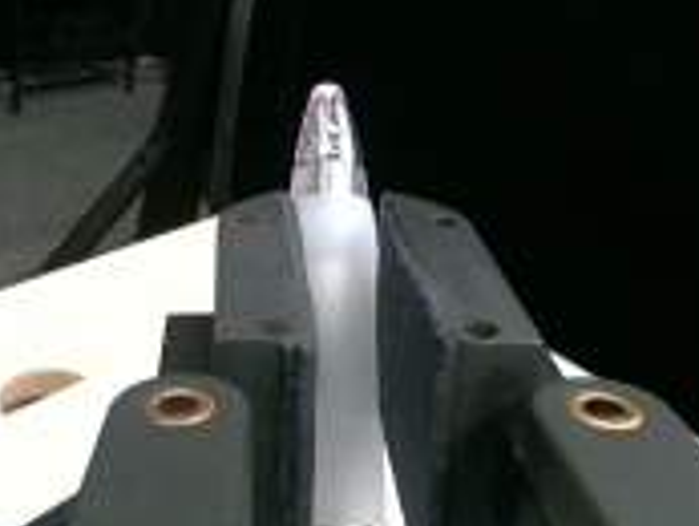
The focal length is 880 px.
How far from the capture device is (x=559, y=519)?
6.6 centimetres

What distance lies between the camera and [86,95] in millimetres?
2401

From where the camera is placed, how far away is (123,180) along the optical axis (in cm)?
146.2

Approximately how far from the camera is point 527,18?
1239mm

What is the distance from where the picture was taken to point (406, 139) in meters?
1.38

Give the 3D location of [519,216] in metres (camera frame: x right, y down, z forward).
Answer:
(0.244, -0.070, 1.316)

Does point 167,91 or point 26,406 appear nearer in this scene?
point 26,406

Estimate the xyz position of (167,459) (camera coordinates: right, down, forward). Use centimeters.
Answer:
(-1.3, 1.4, 6.2)

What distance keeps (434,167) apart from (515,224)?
0.15 meters

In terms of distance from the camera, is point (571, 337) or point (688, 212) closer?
point (688, 212)

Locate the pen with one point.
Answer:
(333,317)

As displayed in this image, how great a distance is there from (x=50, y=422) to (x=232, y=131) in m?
1.14

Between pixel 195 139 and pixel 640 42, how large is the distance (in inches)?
27.36

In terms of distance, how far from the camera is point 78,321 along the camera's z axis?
1.497 ft

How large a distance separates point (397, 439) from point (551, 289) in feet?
4.13

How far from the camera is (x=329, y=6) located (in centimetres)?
139.0

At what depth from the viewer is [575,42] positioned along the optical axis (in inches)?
47.83

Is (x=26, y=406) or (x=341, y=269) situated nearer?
(x=341, y=269)
